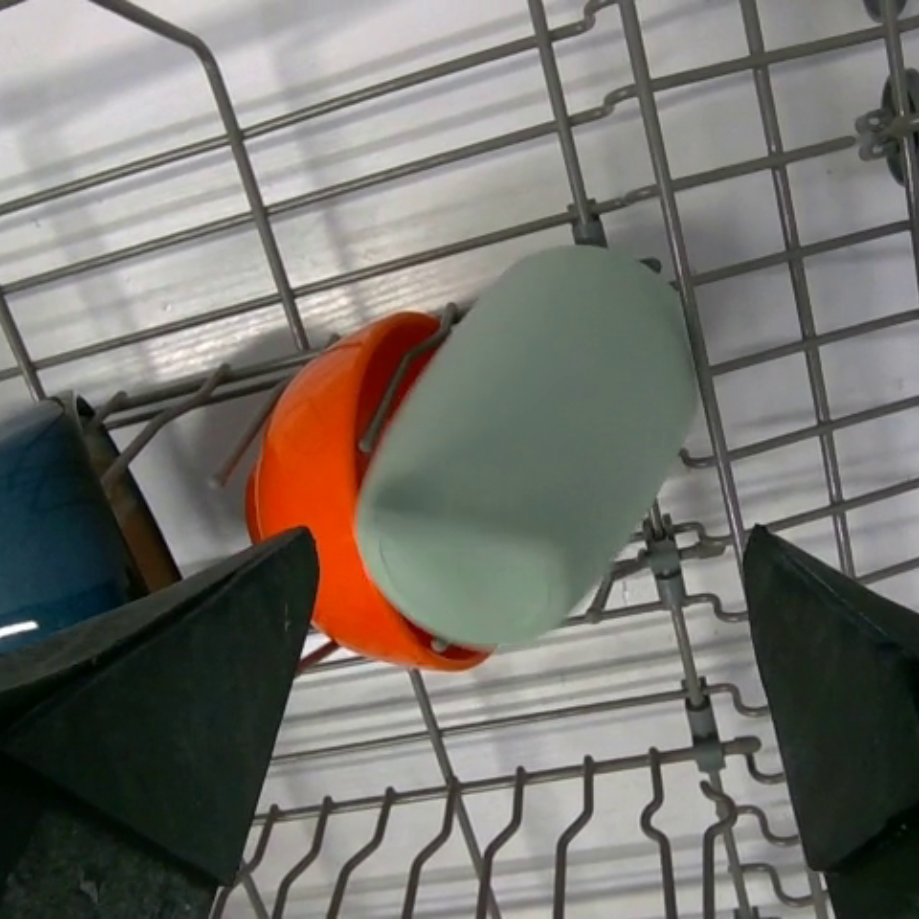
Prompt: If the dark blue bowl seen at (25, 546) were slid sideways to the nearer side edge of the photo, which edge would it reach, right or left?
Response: Left

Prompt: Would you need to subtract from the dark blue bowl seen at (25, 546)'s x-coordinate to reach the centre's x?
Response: No

